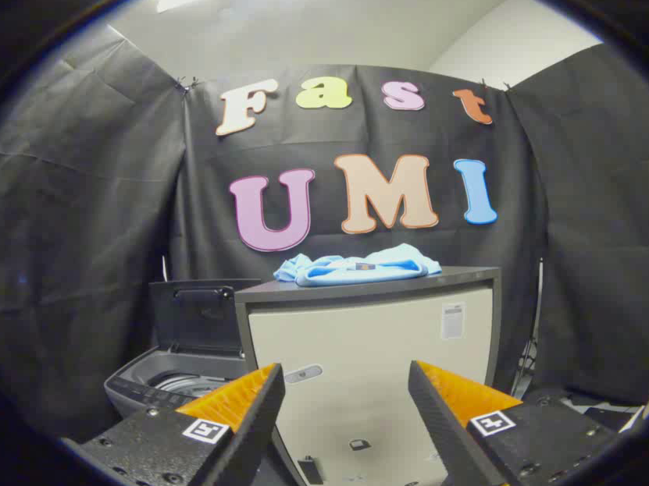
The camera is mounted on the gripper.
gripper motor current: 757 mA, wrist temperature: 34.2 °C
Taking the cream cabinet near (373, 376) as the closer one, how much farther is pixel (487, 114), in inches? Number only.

23.6

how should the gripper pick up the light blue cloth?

pinch a raised fold of the fabric gently and lift it straight up so it doesn't drag.

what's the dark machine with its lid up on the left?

a top-loading washing machine

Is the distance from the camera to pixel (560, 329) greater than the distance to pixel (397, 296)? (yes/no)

Yes.

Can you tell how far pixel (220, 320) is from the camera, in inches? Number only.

22.9

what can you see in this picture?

there's a cabinet with a folded light blue cloth on top, an open-lidded washing machine, colorful letters on a black backdrop, and two gripper fingers with orange pads.

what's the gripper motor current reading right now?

the gripper motor current is 757 mA.

